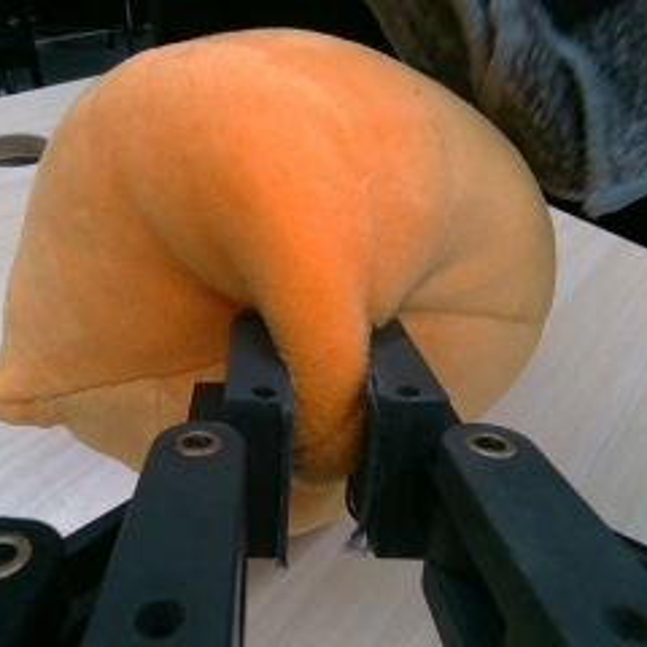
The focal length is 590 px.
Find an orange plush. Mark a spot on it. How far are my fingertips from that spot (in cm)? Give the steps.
Where the fingertips would meet: pixel (314, 356), depth: about 11.2 cm
Orange plush: pixel (284, 227), depth: about 7.6 cm
Forward = object depth - fingertip depth = 7.6 - 11.2 = -3.6 cm
Right of the fingertips: about -0.7 cm
Down from the fingertips: about -1.9 cm
Distance = sqrt(forward^2 + right^2 + down^2) = sqrt((-3.6)^2 + (-0.7)^2 + (-1.9)^2) = 4.1 cm
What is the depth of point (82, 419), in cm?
11.5
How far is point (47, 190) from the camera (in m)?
0.094
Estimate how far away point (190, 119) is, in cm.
7.8
